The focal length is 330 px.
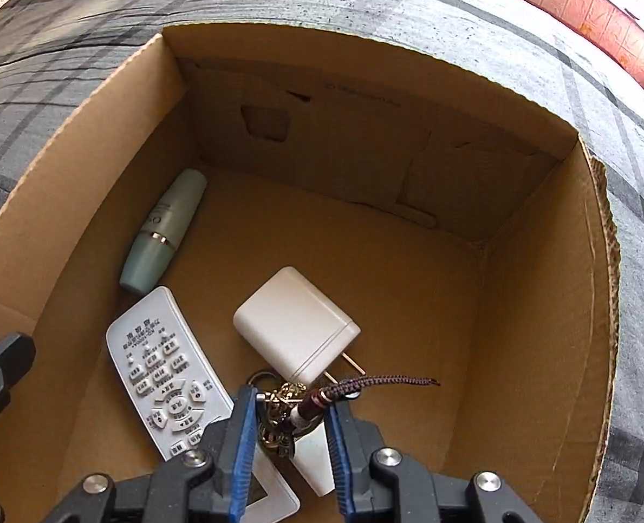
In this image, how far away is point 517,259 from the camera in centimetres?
16.0

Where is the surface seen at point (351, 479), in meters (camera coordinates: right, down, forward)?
(0.008, 0.052, 0.068)

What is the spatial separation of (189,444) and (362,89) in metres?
0.19

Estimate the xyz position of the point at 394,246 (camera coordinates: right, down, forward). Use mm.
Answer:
(45, -10, 206)

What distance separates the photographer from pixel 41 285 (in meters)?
0.10

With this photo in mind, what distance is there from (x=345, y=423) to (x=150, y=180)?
0.538 ft

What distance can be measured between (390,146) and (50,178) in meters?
0.16

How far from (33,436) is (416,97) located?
9.95 inches

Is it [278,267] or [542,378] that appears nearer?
[542,378]

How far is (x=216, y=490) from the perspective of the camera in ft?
0.20

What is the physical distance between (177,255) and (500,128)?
19.3 cm

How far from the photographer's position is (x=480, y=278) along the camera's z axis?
7.90 inches

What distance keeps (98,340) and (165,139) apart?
12.4 cm

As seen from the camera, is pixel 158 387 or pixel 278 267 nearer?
pixel 158 387

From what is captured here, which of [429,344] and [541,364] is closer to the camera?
[541,364]

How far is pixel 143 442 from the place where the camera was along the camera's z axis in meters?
0.14

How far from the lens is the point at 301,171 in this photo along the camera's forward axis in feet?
0.68

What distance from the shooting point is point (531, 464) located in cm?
8.6

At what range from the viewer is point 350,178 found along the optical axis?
0.657ft

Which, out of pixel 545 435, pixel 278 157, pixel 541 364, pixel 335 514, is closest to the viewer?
pixel 545 435

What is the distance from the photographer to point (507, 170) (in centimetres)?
15.3

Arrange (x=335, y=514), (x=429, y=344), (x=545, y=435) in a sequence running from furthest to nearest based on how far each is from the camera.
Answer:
(x=429, y=344) > (x=335, y=514) > (x=545, y=435)

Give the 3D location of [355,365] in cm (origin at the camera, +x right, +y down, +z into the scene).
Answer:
(1.9, 5.5, 17.2)
